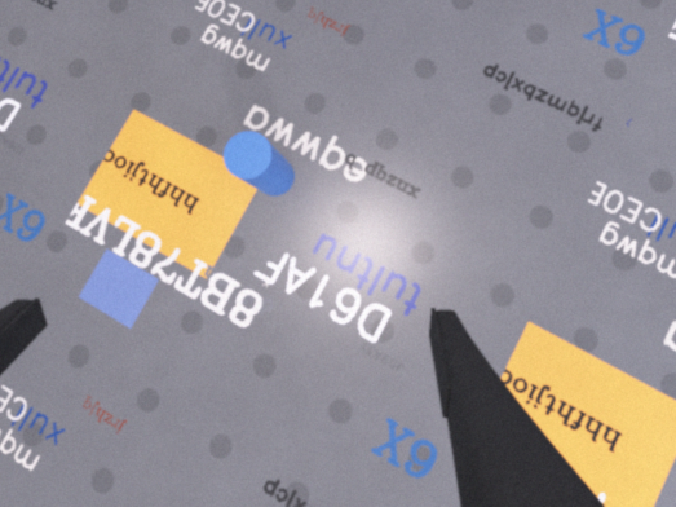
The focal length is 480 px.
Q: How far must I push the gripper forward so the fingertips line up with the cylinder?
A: 0.098 meters.
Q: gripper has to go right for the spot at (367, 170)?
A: Yes.
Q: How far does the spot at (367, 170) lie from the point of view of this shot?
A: 0.261 meters.
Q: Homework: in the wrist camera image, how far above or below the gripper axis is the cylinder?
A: Up: 0.006 meters.
